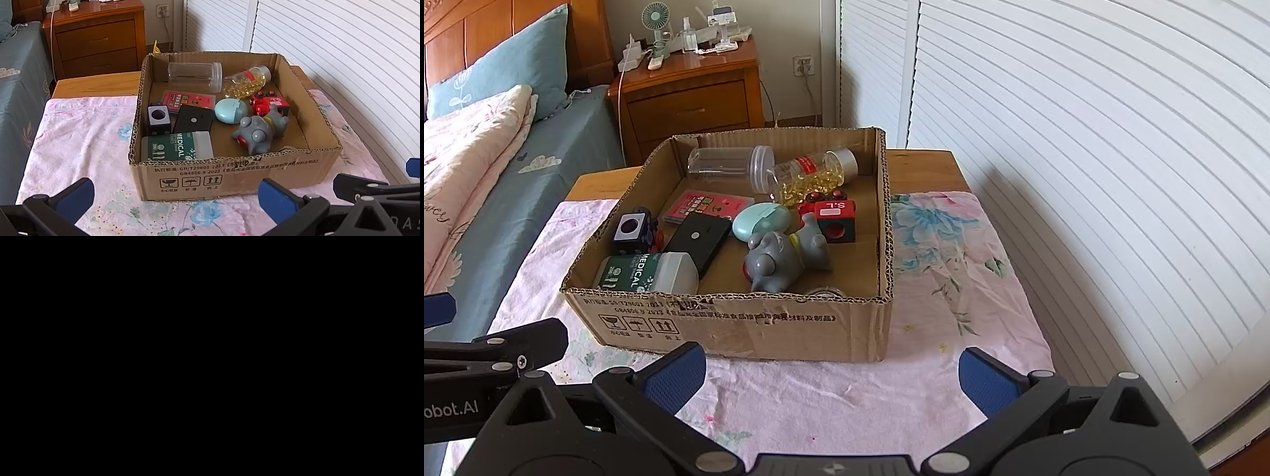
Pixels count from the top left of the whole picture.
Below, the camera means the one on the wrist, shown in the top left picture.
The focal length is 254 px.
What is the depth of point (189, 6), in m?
1.423
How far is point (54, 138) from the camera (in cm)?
37.8
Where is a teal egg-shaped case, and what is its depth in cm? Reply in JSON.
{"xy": [230, 111], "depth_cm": 36.5}
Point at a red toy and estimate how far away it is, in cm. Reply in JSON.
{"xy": [266, 104], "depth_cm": 37.0}
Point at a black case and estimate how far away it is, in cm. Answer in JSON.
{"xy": [192, 120], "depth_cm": 36.3}
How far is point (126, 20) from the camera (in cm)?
108.7
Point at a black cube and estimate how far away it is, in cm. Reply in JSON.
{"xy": [158, 118], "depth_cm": 33.0}
